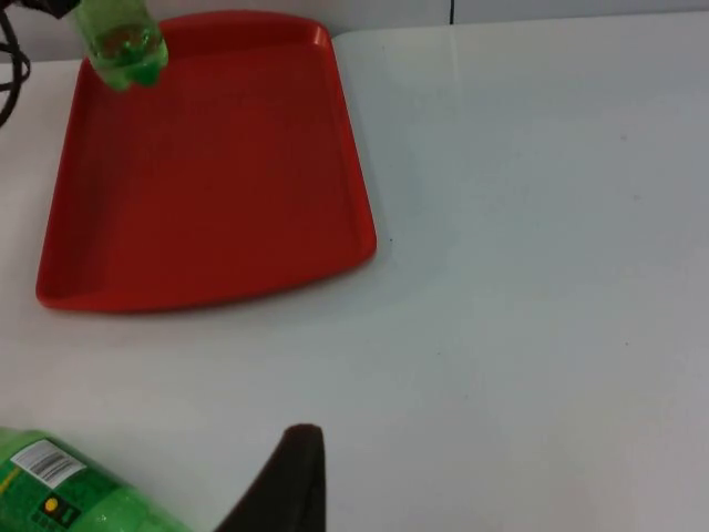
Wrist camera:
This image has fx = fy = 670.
Q1. Which is farther out, the spot at x=43, y=153 or the spot at x=503, y=492?
A1. the spot at x=43, y=153

Q2. Tell me which of the spot at x=249, y=326 and the spot at x=214, y=173 sits nearer to the lens.
A2. the spot at x=249, y=326

Q3. How far does the spot at x=678, y=120 sit from the spot at x=214, y=173? Give it in millimetres.
A3. 408 mm

Q4. Is it the spot at x=678, y=120 or the spot at x=512, y=413 that's closer to the camera?
A4. the spot at x=512, y=413

Q5. I want to know how far the spot at x=80, y=145 is from the spot at x=249, y=326. Give it in millimetres.
A5. 273 mm

Q6. How far does the spot at x=512, y=413 sit from the spot at x=43, y=153? Give it in millimetres.
A6. 479 mm

Q7. Checking: how far is the spot at x=80, y=145 from my camera right now? Give it in millimetres.
A7. 622 mm

